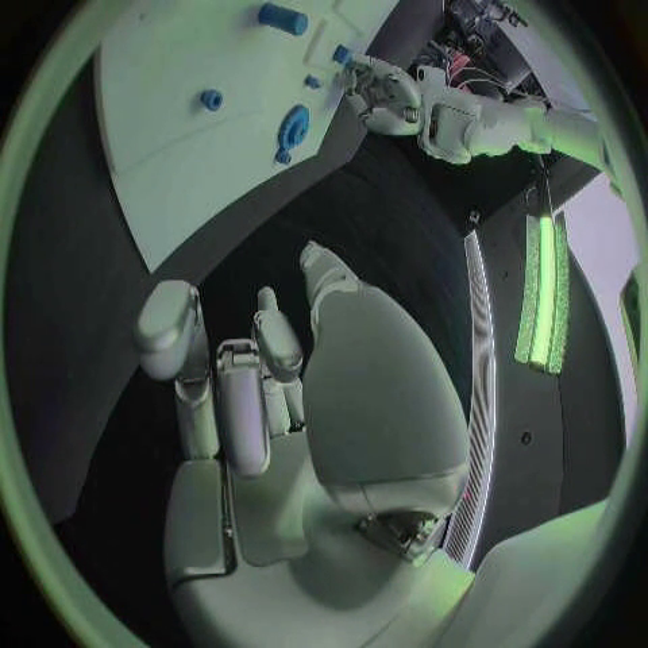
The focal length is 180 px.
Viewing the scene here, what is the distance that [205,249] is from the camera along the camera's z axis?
25.0 cm

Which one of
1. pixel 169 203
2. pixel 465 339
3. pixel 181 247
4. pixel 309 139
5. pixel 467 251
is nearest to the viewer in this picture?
pixel 169 203

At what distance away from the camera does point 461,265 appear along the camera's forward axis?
5.564ft

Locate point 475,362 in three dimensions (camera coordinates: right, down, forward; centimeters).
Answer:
(143.6, 28.0, 128.9)

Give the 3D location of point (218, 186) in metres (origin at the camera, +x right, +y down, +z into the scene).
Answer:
(-0.121, -0.134, 0.180)

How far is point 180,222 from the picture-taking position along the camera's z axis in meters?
0.16

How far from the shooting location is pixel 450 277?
1.47 metres

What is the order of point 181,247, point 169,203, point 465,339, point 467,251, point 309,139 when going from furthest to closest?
point 467,251 → point 465,339 → point 309,139 → point 181,247 → point 169,203

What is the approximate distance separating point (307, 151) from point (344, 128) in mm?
172

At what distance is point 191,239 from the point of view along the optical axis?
204 mm

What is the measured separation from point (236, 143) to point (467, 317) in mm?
2051

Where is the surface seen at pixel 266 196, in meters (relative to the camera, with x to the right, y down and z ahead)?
(-0.102, -0.203, 0.323)

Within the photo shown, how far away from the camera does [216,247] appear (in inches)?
10.91

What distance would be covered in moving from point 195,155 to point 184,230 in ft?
0.25

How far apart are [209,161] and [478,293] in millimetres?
2333

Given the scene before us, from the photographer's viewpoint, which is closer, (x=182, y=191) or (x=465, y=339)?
(x=182, y=191)

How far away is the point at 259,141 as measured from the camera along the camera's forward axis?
0.610 ft

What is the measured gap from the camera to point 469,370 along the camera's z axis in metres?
1.28

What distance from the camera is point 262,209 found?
34.7 centimetres

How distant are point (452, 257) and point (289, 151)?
6.780ft

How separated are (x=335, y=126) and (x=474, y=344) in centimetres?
185.3

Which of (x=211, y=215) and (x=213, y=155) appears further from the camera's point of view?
(x=211, y=215)

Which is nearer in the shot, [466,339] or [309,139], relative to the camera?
[309,139]
